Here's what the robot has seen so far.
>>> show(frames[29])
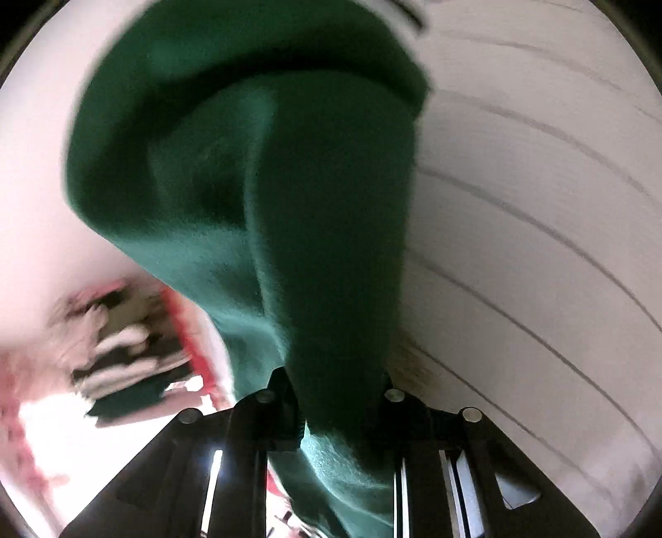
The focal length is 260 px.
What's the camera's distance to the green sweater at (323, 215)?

It's about 5.6 centimetres away.

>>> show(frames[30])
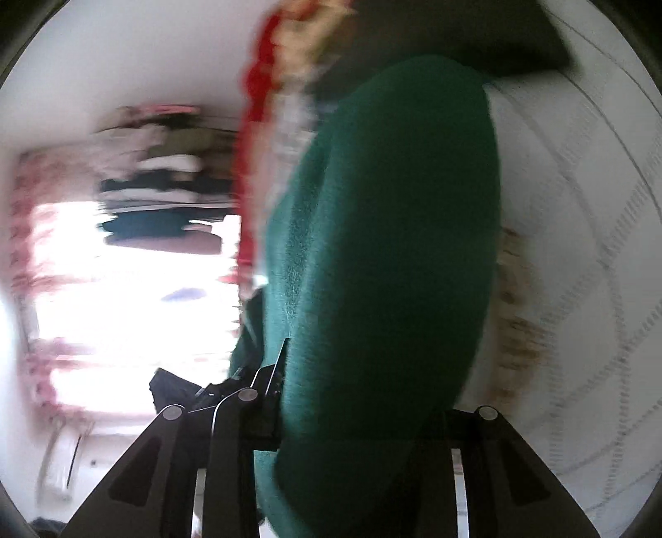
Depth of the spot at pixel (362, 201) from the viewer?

Depth: 7.2 centimetres.

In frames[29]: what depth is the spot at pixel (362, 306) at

The spot at pixel (362, 306) sits about 6.4 centimetres away.

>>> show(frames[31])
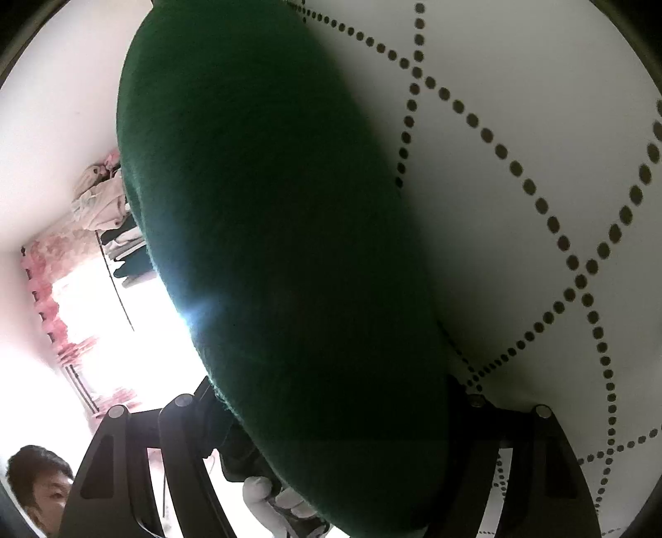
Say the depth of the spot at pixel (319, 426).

Depth: 5.6 centimetres.

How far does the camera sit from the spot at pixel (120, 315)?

About 165.1 centimetres.

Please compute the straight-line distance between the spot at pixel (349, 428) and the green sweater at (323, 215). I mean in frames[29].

6.4 centimetres

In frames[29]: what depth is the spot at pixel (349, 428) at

7.1 centimetres, roughly.

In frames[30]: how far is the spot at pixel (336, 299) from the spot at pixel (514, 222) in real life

12.7 centimetres

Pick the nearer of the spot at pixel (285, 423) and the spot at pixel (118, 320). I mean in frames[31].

Pretty sure it's the spot at pixel (285, 423).

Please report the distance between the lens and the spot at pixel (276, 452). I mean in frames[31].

Around 5.5 centimetres.

